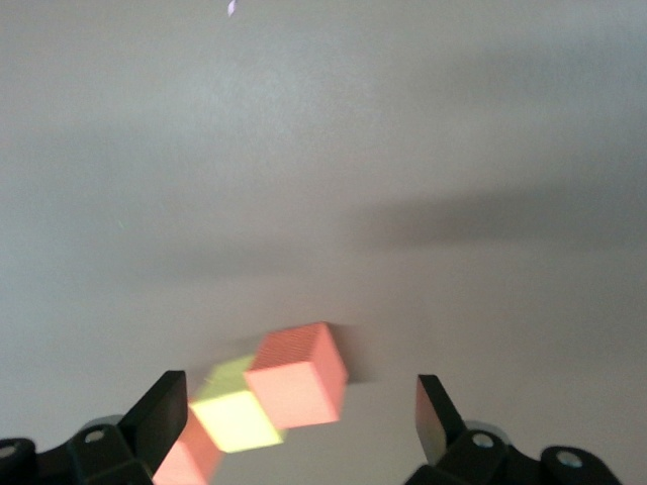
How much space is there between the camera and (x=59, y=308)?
0.406 m

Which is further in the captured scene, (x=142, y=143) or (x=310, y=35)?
(x=142, y=143)

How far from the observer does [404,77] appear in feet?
0.892

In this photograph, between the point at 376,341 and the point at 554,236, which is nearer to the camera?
the point at 554,236

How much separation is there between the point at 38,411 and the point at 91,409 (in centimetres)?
7.6

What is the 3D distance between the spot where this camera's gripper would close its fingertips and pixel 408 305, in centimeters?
19.1

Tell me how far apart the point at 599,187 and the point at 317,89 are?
0.213 meters

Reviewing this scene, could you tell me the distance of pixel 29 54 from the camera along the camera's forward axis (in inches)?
12.23

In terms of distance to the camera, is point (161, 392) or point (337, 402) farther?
point (337, 402)

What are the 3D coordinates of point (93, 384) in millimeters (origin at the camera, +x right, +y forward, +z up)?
(-264, 440, -156)

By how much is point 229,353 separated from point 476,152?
0.949ft

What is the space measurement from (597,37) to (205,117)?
0.899ft

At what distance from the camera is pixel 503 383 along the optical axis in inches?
13.72

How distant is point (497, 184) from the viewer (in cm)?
28.7

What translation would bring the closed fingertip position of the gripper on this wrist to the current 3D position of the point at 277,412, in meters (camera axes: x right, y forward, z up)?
(-0.031, 0.164, -0.077)

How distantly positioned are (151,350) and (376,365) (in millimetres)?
233

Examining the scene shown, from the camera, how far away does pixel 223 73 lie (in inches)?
11.47

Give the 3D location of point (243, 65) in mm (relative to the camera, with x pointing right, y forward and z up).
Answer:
(-61, 287, 134)

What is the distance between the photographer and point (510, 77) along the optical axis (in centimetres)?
26.1

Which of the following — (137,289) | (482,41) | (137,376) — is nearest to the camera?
(482,41)

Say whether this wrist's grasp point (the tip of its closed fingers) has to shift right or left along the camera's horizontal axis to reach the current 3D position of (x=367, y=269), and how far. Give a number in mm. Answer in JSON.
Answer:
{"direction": "right", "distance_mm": 45}

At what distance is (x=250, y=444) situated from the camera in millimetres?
349

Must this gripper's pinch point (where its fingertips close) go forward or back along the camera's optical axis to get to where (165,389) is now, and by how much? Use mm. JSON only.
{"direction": "back", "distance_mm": 32}

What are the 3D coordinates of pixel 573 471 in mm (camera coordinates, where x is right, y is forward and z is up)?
(58, 92, -53)

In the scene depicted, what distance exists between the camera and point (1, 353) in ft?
1.461

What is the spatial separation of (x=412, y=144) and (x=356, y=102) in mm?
52

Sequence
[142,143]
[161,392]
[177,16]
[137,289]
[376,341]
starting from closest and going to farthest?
[161,392] → [177,16] → [142,143] → [376,341] → [137,289]
